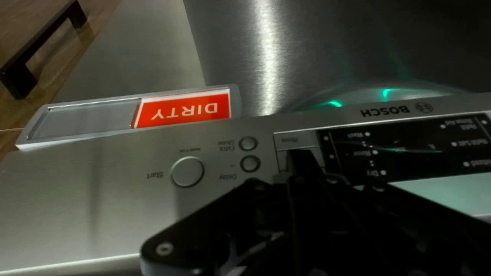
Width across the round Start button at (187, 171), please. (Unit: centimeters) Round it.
Around 2 cm across.

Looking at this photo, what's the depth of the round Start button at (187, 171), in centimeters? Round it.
It's roughly 18 cm from the lens.

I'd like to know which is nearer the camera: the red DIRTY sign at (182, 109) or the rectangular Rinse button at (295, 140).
The rectangular Rinse button is nearer the lens.

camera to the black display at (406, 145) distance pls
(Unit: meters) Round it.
0.19 m.

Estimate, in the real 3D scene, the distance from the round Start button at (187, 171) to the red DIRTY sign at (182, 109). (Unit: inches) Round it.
Straight line: 3 in.

